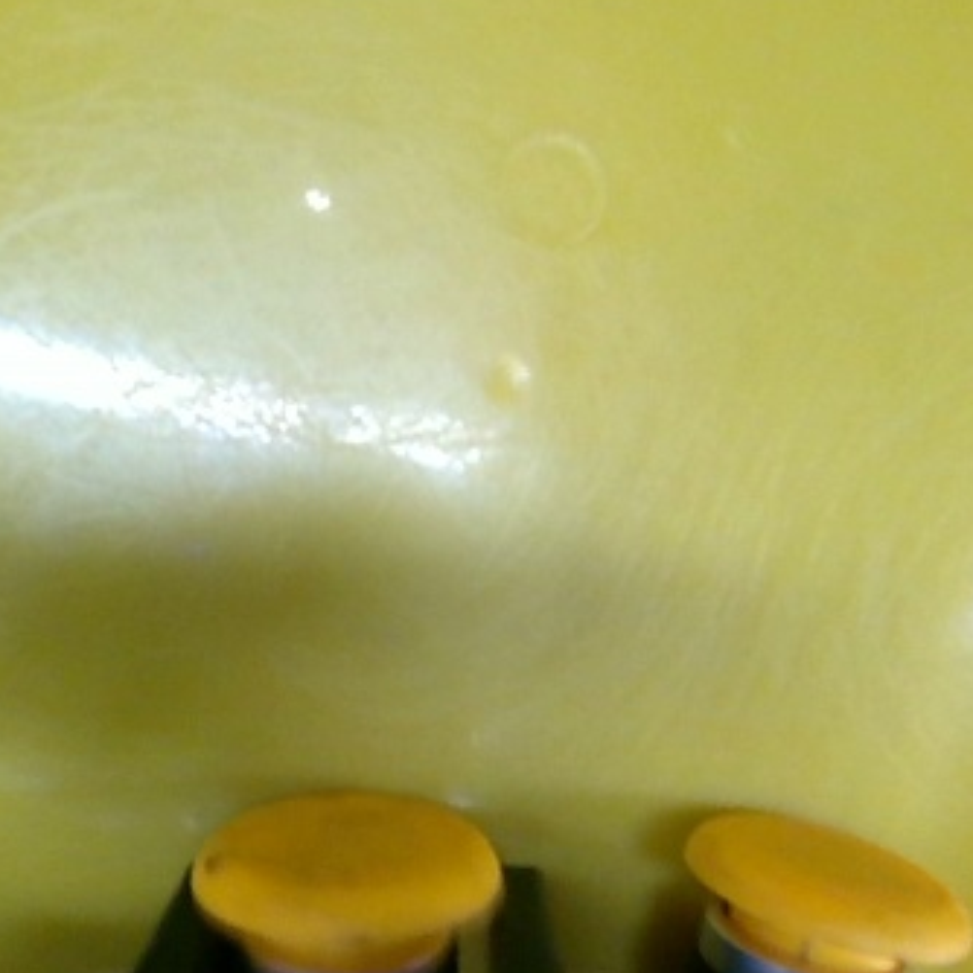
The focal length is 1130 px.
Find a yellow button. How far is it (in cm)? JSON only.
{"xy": [330, 884], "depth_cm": 13.6}
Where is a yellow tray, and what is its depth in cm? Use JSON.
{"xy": [589, 333], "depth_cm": 16.8}
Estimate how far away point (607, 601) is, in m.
0.170
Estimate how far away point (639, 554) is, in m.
0.171
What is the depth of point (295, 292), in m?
0.160
